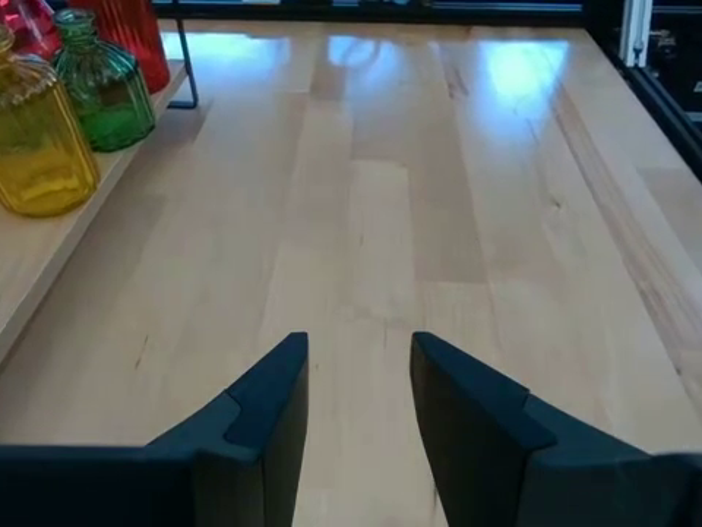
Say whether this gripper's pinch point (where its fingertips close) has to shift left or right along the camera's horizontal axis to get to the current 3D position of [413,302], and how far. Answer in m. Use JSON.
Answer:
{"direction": "right", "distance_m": 0.037}

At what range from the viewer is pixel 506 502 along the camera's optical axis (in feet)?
0.21

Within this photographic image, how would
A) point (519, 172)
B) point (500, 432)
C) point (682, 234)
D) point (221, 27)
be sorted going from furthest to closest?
point (221, 27) → point (519, 172) → point (682, 234) → point (500, 432)

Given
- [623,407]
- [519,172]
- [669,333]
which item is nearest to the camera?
[623,407]

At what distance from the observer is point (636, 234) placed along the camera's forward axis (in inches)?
13.85

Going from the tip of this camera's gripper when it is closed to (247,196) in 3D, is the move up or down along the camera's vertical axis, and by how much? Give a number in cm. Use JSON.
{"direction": "up", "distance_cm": 7.2}

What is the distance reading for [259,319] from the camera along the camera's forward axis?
28.6cm

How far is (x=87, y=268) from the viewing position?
12.07 inches

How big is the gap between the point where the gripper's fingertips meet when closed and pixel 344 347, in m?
0.17

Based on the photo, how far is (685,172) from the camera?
408 mm

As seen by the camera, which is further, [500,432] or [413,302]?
[413,302]

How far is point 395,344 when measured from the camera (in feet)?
0.92

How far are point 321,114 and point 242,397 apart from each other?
412 millimetres

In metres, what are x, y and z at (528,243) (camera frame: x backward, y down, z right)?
(-0.341, -0.014, 0.123)

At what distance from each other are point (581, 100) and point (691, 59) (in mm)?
261

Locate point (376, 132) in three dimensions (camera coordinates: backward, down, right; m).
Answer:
(-0.432, -0.118, 0.022)

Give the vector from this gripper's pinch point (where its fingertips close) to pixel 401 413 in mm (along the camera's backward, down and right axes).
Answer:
(-141, 59, 25)

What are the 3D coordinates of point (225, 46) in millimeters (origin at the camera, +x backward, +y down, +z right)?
(-548, -255, -148)

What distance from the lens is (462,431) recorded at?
3.09 inches

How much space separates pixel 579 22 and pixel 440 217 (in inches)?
16.61

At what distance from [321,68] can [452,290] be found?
12.74 inches

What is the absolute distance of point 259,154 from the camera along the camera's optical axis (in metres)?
0.40

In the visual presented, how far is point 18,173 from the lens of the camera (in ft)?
0.82

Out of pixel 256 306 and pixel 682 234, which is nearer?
pixel 256 306

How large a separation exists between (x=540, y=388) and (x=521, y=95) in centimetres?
32.9

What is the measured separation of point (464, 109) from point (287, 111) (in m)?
0.17

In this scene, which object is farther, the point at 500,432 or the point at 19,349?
the point at 19,349
